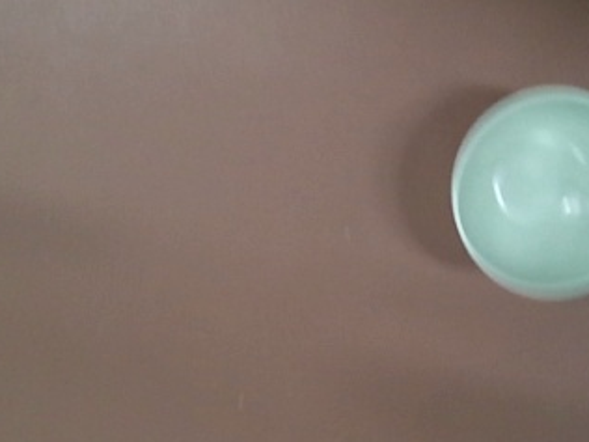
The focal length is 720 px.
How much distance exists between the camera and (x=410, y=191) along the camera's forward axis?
46.4 centimetres

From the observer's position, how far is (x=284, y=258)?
477mm

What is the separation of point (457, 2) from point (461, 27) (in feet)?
0.050

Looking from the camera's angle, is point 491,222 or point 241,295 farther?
point 241,295

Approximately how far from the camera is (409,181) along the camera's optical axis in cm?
46.3

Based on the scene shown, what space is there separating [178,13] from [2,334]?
239 mm

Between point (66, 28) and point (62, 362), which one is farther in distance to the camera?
point (62, 362)

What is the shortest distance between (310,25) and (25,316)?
0.871ft

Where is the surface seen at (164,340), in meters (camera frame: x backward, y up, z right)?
(-0.491, -0.079, -0.084)

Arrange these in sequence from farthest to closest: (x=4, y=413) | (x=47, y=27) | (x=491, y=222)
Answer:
(x=4, y=413)
(x=47, y=27)
(x=491, y=222)

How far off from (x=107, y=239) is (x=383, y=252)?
0.587ft

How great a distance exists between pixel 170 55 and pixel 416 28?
0.513 ft

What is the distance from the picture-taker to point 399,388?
0.482 meters

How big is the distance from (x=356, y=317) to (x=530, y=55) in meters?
0.205

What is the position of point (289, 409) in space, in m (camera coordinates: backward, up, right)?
(-0.490, -0.126, -0.002)

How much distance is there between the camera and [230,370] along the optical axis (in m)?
0.490

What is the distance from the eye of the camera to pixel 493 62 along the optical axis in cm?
44.8

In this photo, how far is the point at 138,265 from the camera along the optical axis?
486 mm

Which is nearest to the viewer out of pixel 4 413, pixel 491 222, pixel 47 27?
pixel 491 222

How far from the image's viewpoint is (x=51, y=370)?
1.643 ft

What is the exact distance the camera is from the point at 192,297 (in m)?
0.486

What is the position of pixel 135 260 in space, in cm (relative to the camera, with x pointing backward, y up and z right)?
(-48.5, -2.5, -10.2)

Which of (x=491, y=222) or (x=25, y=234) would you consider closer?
(x=491, y=222)
